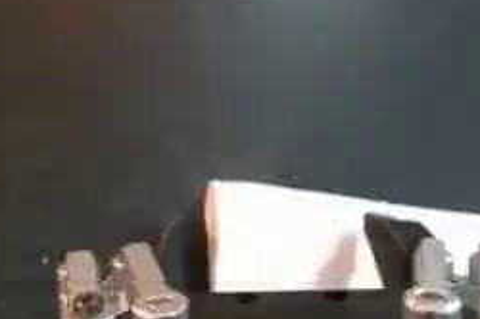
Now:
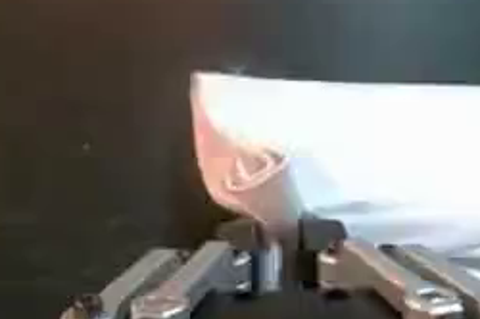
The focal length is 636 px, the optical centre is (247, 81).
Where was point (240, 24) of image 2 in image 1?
[223, 42]
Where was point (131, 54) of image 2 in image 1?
[93, 80]
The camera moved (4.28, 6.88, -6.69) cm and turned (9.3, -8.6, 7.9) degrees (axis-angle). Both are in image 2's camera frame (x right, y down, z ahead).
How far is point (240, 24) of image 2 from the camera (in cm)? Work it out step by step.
Same point in image 1: (223, 42)
Lens distortion: small
Without the rotation = (223, 42) rotated by (-9.3, 8.6, -7.9) degrees = (321, 142)
Parallax in y = 142 − 24 = 118 px
Pixels from centre = 142 − 81 = 61 px
Depth = (focal length × move down − pixels from centre × move ahead) ÷ parallax = (636 × 6.88 − 61 × (-6.69)) ÷ 118 = (4375.68 − (-408.09)) ÷ 118 = 4783.77 ÷ 118 = 40.5 cm
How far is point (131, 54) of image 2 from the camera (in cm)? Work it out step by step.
Same point in image 1: (93, 80)
Lens distortion: small
Without the rotation = (93, 80) rotated by (-9.3, 8.6, -7.9) degrees = (198, 197)
Parallax in y = 197 − 54 = 143 px
Pixels from centre = 197 − 81 = 116 px
Depth = (focal length × move down − pixels from centre × move ahead) ÷ parallax = (636 × 6.88 − 116 × (-6.69)) ÷ 143 = (4375.68 − (-776.04)) ÷ 143 = 5151.72 ÷ 143 = 36.0 cm
